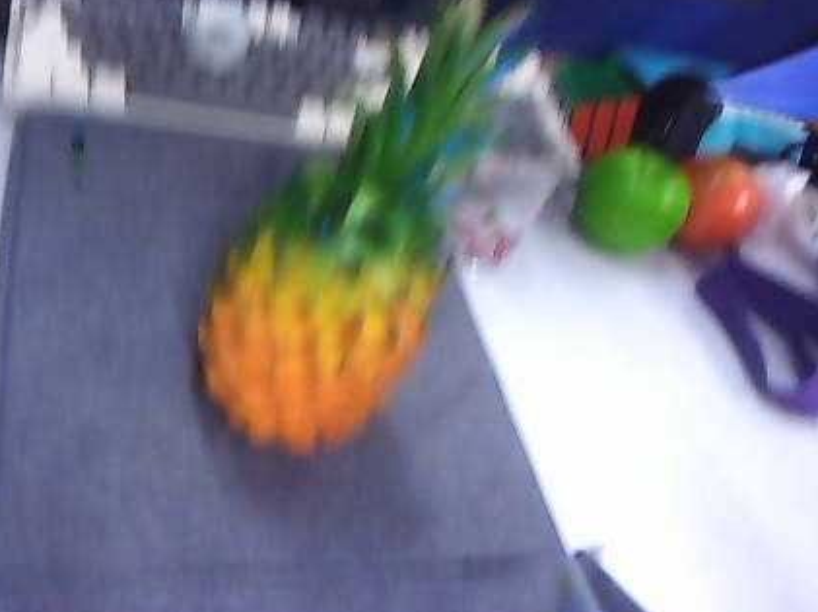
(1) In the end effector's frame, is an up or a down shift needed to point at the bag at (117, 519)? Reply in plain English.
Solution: In the end effector's frame, the vertical direction toward the bag at (117, 519) is down.
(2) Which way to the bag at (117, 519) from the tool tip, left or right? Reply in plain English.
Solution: Relative to my fingers, the bag at (117, 519) is on my left.
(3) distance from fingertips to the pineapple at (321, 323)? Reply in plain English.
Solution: Measured at the fingertips, my distance to the pineapple at (321, 323) is 27.7 cm.
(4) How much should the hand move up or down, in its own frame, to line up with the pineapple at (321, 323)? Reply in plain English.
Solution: In the end effector's frame, the vertical correction needed to align with the pineapple at (321, 323) is 14.3 cm down.
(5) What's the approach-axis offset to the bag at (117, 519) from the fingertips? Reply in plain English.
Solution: Along where the gripper points, the separation between its tips and the bag at (117, 519) is 19.4 cm.
